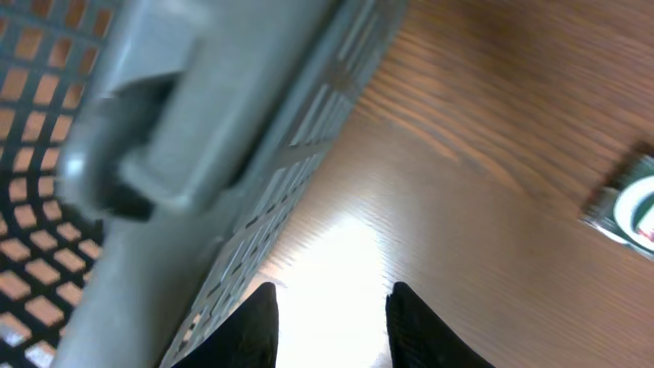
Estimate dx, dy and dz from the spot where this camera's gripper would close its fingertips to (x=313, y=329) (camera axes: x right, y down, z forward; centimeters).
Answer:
(-1.6, 11.7, 24.9)

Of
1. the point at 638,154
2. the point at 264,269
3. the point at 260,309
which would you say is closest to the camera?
the point at 260,309

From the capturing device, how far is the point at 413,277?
31.4 centimetres

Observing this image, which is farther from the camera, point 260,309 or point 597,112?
point 597,112

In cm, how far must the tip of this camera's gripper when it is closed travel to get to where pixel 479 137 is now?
24.3

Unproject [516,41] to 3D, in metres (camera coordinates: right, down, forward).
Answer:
(0.154, -0.118, 0.270)

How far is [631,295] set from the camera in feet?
0.91

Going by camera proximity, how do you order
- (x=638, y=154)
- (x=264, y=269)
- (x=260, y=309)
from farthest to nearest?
(x=264, y=269), (x=638, y=154), (x=260, y=309)

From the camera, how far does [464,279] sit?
0.30 m

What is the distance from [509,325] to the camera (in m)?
0.30

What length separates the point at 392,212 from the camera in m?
0.31

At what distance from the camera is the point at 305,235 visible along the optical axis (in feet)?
1.09

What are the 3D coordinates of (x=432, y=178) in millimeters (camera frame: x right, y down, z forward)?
(93, -6, 299)

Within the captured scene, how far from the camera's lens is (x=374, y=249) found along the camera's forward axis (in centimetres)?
31.9

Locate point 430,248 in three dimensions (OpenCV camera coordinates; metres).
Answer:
(0.094, 0.059, 0.307)

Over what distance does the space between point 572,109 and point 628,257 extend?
5.18 inches

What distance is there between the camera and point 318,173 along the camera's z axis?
32.1 cm

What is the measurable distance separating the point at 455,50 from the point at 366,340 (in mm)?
285

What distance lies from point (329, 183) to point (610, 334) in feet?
0.91

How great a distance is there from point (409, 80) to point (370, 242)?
15.3 centimetres

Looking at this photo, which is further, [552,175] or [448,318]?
[448,318]

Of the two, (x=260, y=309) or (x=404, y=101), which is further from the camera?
(x=404, y=101)

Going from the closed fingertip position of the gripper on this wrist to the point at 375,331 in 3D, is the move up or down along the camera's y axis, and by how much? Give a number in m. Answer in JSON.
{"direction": "down", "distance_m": 0.113}

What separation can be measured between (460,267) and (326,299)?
0.13m

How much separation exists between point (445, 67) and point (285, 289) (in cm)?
26.2

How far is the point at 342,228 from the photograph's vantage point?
1.058 feet

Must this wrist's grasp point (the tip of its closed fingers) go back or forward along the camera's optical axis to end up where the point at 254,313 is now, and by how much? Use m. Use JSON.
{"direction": "back", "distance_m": 0.019}
